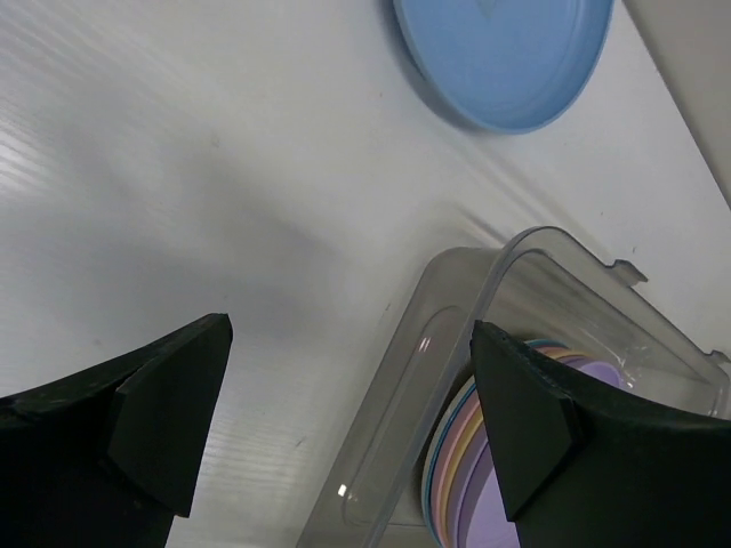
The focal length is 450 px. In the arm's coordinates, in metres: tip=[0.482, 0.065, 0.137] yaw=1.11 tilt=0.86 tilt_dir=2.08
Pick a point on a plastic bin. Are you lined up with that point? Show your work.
Plastic bin: pixel (541, 285)
Where the gripper would land if lowered vertically: (237, 271)
Error right in the picture ≈ 0.267 m
Error up in the picture ≈ -0.039 m
Picture right, in the arm's axes = (cos(yaw), sin(yaw)) = (cos(1.11), sin(1.11)) = (0.445, 0.896)
Picture up, in the arm's axes = (-sin(yaw), cos(yaw)) = (-0.896, 0.445)
Move = error right × picture right + error up × picture up = 0.267 × (0.445, 0.896) + (-0.039) × (-0.896, 0.445) = (0.154, 0.222) m
Goal = tip + move = (0.482, 0.065) + (0.154, 0.222) = (0.636, 0.287) m
Distance to move = √(0.154² + 0.222²) = 0.270 m
Lined up (within 0.02 m)? 0.270 ≥ 0.02, so no
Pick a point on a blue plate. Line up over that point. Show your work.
Blue plate: pixel (511, 62)
Where the gripper would land if lowered vertically: (237, 271)
Error right in the picture ≈ 0.194 m
Error up in the picture ≈ 0.132 m
Picture right, in the arm's axes = (cos(yaw), sin(yaw)) = (cos(1.11), sin(1.11)) = (0.445, 0.896)
Picture up, in the arm's axes = (-sin(yaw), cos(yaw)) = (-0.896, 0.445)
Move = error right × picture right + error up × picture up = 0.194 × (0.445, 0.896) + 0.132 × (-0.896, 0.445) = (-0.032, 0.233) m
Goal = tip + move = (0.482, 0.065) + (-0.032, 0.233) = (0.450, 0.298) m
Distance to move = √((-0.032)² + 0.233²) = 0.235 m
Lined up already (within 0.02 m)? 0.235 ≥ 0.02, so no
